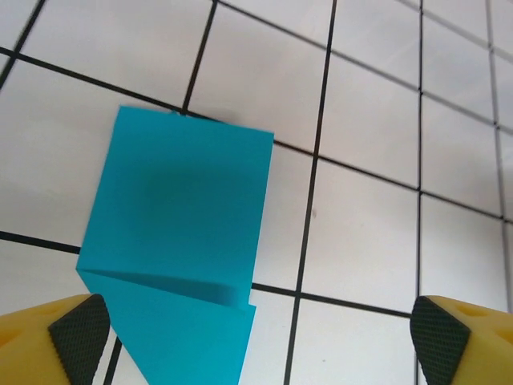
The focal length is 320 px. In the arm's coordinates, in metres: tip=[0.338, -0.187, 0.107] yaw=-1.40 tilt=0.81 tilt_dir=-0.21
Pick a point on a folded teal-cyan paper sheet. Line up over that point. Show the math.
Folded teal-cyan paper sheet: pixel (180, 265)
Where the gripper would land: (198, 298)
Gap right in the picture ≈ -0.010 m
Gap up in the picture ≈ 0.017 m
Picture right, in the arm's axes = (cos(yaw), sin(yaw)) = (cos(-1.40), sin(-1.40)) = (0.170, -0.985)
Picture up, in the arm's axes = (-sin(yaw), cos(yaw)) = (0.985, 0.170)
Move = gap right × picture right + gap up × picture up = -0.010 × (0.170, -0.985) + 0.017 × (0.985, 0.170) = (0.015, 0.013) m
New position = tip + move = (0.338, -0.187) + (0.015, 0.013) = (0.353, -0.174) m
Distance to move = √(0.015² + 0.013²) = 0.01985 m
Lined up to begin with (within 0.02 m)? 0.01985 < 0.02, so yes
